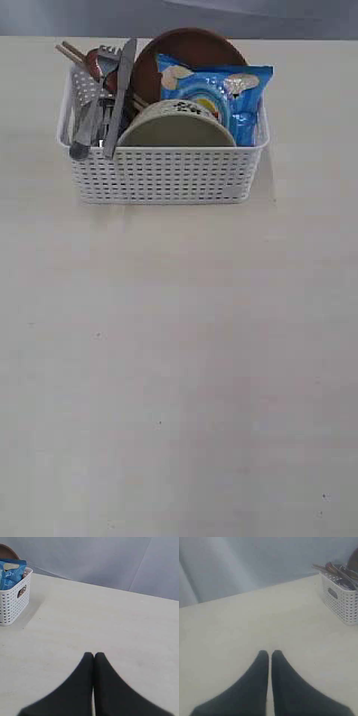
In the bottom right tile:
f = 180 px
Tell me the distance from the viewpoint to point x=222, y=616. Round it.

59 centimetres.

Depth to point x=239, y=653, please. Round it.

42 centimetres.

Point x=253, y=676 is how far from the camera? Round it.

8 centimetres.

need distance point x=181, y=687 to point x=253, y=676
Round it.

35 centimetres.

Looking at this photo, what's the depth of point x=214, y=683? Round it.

37 centimetres.

